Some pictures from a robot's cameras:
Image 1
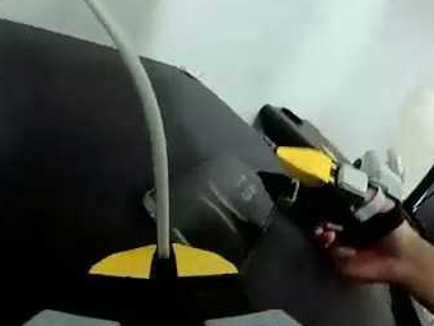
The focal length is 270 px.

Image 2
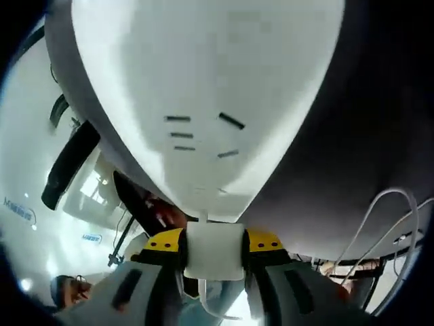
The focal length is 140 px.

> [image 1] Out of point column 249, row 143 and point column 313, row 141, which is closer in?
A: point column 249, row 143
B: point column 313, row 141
A
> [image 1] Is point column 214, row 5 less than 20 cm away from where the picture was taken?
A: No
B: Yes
A
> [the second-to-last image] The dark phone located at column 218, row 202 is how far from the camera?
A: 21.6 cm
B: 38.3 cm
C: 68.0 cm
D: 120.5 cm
A
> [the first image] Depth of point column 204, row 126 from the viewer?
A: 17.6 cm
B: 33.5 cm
B
